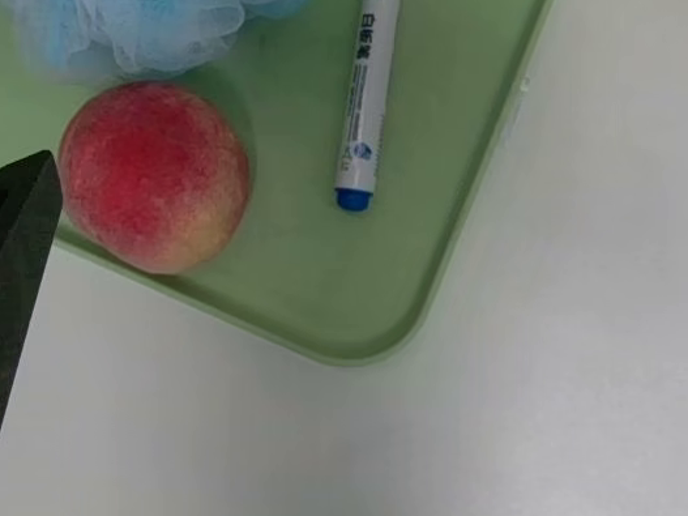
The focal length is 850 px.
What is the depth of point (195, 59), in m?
0.31
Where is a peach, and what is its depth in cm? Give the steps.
Position in the image: (152, 154)
Opposite edges: (69, 123), (238, 225)
Apparent size = sqrt((238 - 69)**2 + (225 - 123)**2) = 197 px
True size ~ 7.3 cm
Depth = focal length * true size / apparent size = 850 * 7.3 / 197 = 31.5 cm
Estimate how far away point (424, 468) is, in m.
0.34
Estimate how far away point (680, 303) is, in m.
0.33
